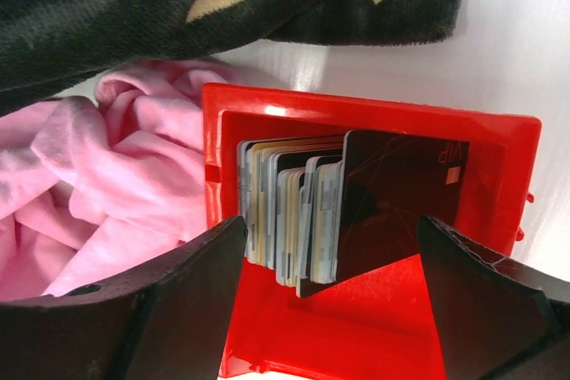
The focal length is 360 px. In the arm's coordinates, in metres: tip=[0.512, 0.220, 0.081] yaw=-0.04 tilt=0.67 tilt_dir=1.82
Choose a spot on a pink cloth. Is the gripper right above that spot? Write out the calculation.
Pink cloth: pixel (74, 142)
Where the gripper would land: (330, 221)
Error right in the picture ≈ -0.125 m
Error up in the picture ≈ 0.030 m
Picture right, in the arm's axes = (cos(yaw), sin(yaw)) = (cos(-0.04), sin(-0.04)) = (0.999, -0.040)
Picture up, in the arm's axes = (-sin(yaw), cos(yaw)) = (0.040, 0.999)
Move = error right × picture right + error up × picture up = -0.125 × (0.999, -0.040) + 0.030 × (0.040, 0.999) = (-0.124, 0.035) m
Target = tip + move = (0.512, 0.220) + (-0.124, 0.035) = (0.388, 0.255) m
Distance to move = √((-0.124)² + 0.035²) = 0.129 m
Lined up (within 0.02 m)? 0.129 ≥ 0.02, so no
